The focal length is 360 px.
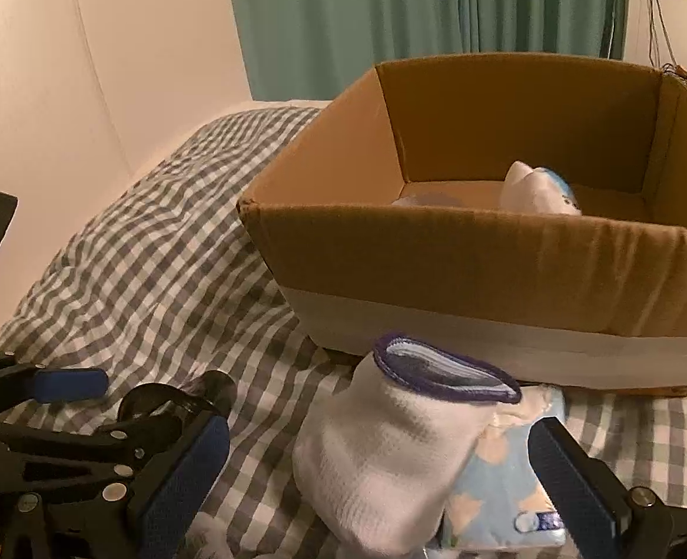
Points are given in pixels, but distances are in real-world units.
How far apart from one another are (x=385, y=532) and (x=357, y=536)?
0.010m

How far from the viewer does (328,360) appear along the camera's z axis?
21.0 centimetres

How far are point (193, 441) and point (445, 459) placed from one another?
81 millimetres

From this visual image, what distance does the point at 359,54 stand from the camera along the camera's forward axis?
1156mm

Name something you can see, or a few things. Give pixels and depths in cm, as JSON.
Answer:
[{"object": "cardboard box", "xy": [528, 270], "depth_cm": 9.9}, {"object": "blue patterned tissue pack", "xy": [505, 500], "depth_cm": 11.7}, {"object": "white sock", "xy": [387, 463], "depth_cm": 11.0}]

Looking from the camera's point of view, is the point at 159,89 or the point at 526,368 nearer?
the point at 526,368

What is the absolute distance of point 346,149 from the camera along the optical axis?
0.212 metres

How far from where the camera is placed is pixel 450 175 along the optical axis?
0.961ft

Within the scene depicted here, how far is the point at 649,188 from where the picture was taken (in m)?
0.206

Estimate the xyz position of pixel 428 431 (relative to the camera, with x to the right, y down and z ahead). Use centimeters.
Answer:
(2.6, 4.7, 10.4)

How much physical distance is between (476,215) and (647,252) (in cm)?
5.3

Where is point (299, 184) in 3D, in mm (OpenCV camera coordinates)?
(-21, -45, 168)

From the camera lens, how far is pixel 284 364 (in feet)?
0.709

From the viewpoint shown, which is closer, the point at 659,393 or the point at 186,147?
the point at 659,393

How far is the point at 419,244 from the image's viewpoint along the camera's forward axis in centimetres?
10.9

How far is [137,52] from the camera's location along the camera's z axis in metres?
0.482

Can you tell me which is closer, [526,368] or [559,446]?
[559,446]

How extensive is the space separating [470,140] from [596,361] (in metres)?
0.204
